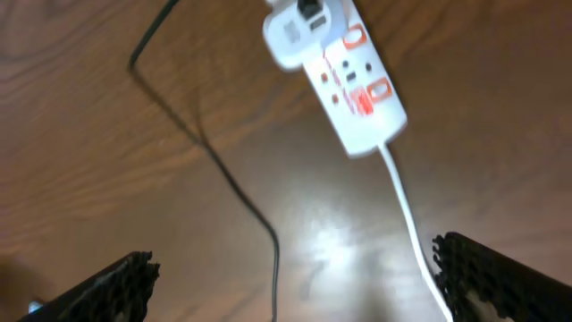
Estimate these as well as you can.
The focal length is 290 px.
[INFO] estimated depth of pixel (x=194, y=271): 15.8 inches
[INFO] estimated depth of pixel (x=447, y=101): 11.0 inches
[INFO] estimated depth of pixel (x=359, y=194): 12.7 inches
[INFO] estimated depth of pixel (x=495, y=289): 2.5 inches
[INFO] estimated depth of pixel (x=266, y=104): 12.5 inches
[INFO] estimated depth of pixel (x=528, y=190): 11.2 inches
